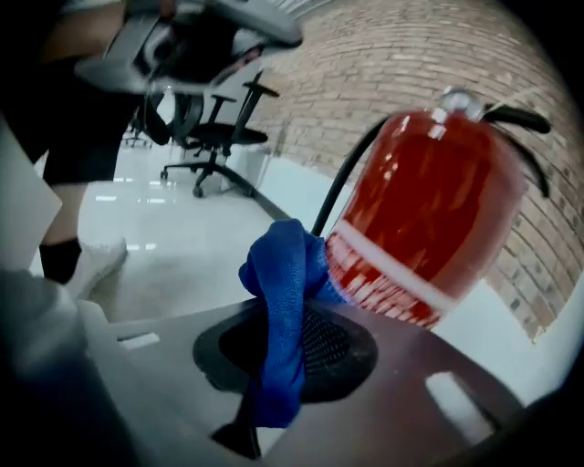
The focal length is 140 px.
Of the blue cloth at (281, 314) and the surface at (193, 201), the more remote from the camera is the surface at (193, 201).
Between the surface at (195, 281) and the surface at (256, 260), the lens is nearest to the surface at (256, 260).
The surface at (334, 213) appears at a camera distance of 0.542 m.
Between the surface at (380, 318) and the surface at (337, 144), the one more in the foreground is the surface at (380, 318).
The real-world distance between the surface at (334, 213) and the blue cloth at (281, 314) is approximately 0.510 m.
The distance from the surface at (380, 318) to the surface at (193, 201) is 0.821 m.
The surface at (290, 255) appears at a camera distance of 0.094 m.
